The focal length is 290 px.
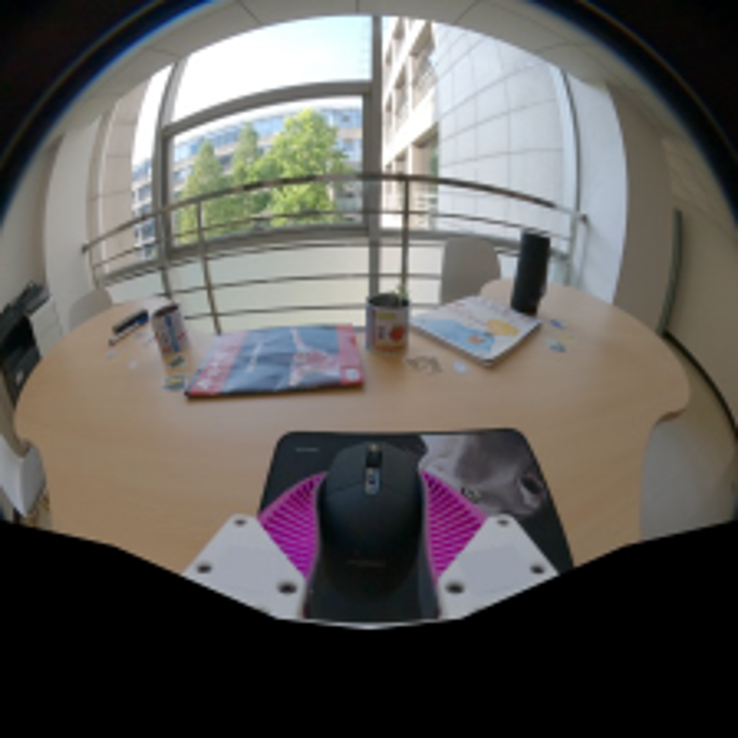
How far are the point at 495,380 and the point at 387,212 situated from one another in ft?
4.761

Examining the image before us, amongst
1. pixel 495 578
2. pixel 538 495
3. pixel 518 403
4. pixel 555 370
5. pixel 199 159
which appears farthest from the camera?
pixel 199 159

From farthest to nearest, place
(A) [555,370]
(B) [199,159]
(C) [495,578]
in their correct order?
(B) [199,159], (A) [555,370], (C) [495,578]

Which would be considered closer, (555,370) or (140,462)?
(140,462)

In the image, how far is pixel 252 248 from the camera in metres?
1.620

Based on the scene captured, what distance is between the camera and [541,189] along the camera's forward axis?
71.60 inches

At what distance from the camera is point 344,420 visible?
0.356 m

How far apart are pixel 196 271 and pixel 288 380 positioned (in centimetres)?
180.0

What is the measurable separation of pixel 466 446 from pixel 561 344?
40.7cm

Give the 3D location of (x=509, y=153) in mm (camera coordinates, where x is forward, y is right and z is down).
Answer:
(2102, 1474, -2271)

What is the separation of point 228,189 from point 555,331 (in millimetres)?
1807

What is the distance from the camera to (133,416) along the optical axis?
33.3 cm

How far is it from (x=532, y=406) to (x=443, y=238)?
5.204ft

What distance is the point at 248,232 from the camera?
1.580 meters

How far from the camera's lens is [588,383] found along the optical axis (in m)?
0.412

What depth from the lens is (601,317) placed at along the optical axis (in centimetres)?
69.9

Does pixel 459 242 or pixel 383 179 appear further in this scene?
pixel 383 179

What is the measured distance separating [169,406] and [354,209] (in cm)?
161.5

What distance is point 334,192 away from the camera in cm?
150.7

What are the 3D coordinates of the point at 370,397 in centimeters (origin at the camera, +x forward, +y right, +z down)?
(39.2, 0.1, 3.9)

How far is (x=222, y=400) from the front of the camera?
0.380 meters

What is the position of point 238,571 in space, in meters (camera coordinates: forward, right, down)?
(0.064, -0.040, 0.062)

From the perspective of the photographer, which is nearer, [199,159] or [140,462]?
[140,462]
